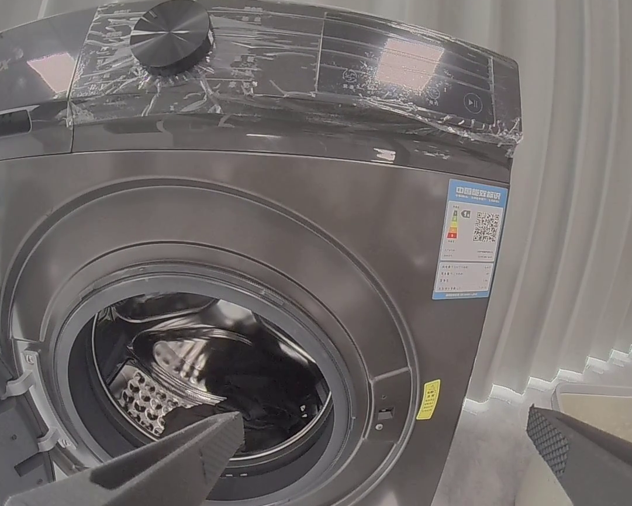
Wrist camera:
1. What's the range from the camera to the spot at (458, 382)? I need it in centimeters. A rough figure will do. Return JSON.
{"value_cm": 29}
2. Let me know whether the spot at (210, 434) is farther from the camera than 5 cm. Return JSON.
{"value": true}
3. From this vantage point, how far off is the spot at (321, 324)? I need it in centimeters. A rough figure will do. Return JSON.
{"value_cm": 27}
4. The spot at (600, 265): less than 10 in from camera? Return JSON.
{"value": false}
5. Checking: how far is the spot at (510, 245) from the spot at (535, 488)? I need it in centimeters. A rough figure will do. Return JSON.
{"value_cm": 62}
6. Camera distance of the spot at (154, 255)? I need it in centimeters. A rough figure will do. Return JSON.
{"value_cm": 24}
